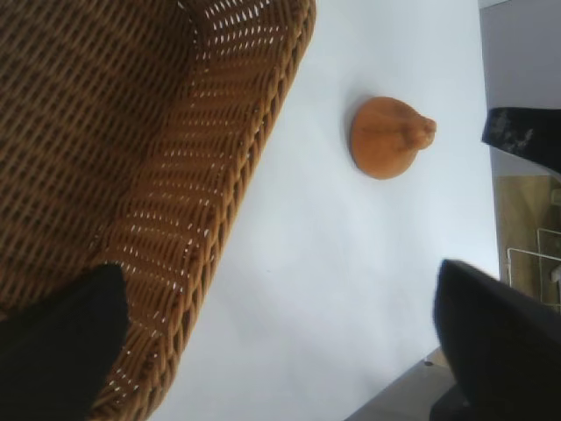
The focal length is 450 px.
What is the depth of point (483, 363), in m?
0.101
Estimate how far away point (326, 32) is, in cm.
44.5
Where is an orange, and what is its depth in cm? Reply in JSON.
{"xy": [387, 137], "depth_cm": 44.3}
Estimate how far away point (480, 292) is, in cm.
10.0
